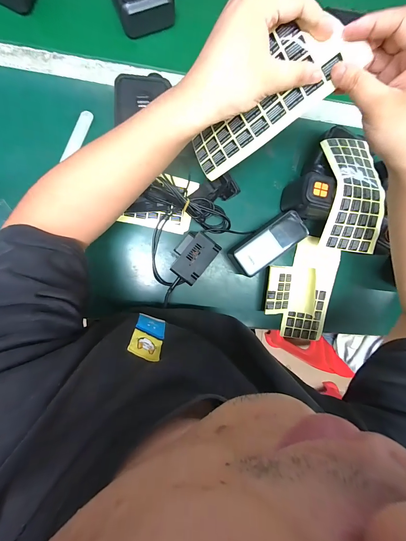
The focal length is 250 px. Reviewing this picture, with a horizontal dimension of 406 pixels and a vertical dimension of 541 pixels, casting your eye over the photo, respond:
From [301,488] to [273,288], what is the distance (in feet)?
1.344

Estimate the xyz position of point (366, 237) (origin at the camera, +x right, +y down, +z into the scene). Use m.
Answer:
(0.259, -0.053, 0.401)

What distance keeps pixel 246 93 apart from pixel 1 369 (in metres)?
0.291

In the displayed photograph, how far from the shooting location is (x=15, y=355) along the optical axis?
184mm

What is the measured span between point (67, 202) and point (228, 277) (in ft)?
0.948

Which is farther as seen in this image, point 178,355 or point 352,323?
point 352,323

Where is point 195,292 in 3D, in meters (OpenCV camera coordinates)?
(-0.013, 0.040, 0.465)

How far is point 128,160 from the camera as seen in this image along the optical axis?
256 millimetres

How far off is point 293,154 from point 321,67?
9.02 inches

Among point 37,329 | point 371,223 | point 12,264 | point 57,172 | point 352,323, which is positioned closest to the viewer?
point 37,329

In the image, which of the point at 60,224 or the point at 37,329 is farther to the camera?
the point at 60,224

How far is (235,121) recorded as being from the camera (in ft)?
0.936

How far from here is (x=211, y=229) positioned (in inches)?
17.85

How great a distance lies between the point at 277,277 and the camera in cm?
45.3

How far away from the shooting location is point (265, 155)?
18.42 inches

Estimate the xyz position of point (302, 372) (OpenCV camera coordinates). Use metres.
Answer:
(0.505, 0.514, 1.283)

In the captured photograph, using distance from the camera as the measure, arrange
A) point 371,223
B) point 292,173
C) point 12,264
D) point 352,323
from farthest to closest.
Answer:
point 352,323, point 292,173, point 371,223, point 12,264

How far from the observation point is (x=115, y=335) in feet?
0.859

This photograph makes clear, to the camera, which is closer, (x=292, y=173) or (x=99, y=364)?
(x=99, y=364)

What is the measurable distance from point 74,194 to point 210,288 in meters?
0.274

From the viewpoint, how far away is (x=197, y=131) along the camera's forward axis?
246 millimetres

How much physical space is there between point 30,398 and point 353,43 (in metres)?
0.386

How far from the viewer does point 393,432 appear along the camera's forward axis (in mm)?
215
